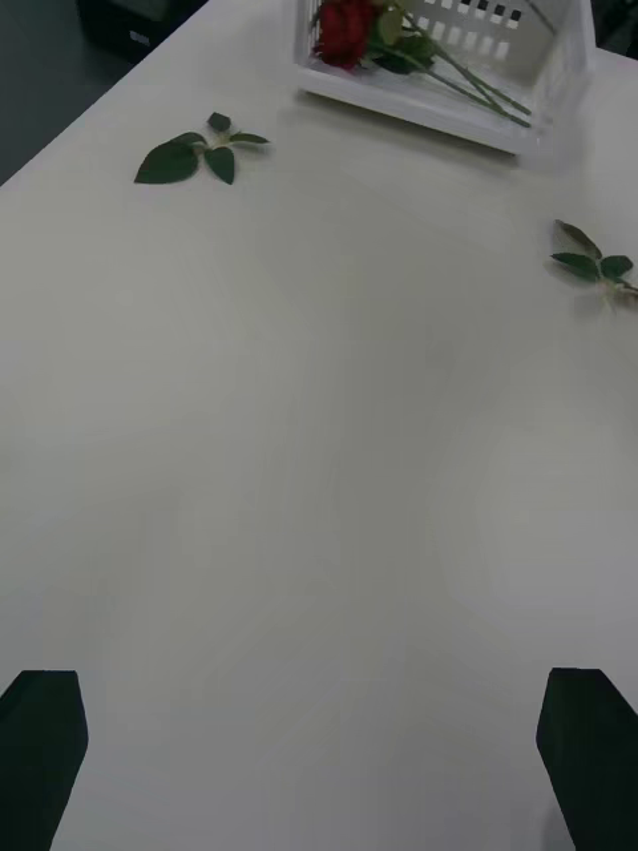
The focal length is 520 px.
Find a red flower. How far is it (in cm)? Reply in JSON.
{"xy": [346, 29], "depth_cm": 66.5}
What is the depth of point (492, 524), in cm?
39.7
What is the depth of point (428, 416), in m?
0.439
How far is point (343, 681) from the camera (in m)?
0.324
